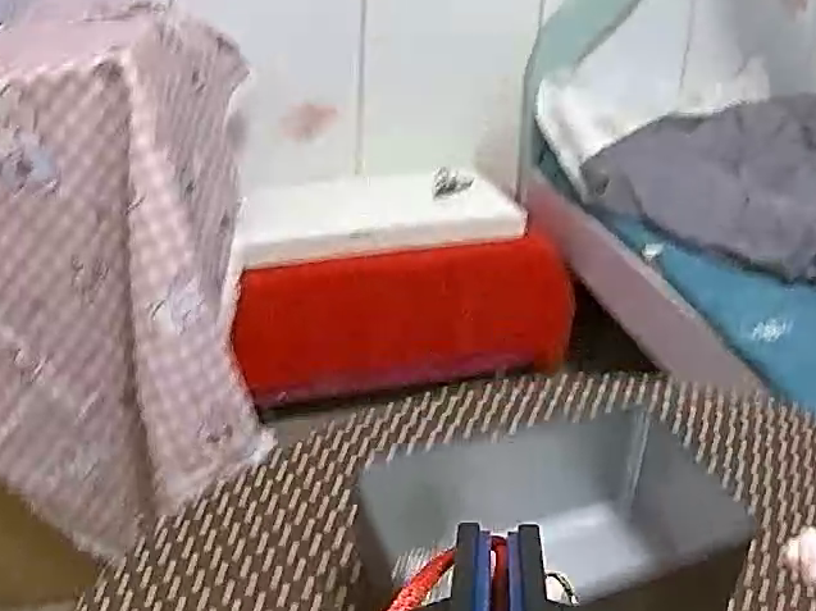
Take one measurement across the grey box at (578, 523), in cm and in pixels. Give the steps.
True span ≈ 15.6 cm
Edges: (357, 483), (745, 554)
Span in pixels = √((745 - 357)² + (554 - 483)²) = 394 px
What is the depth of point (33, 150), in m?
0.760
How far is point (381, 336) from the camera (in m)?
1.495
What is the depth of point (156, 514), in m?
0.972
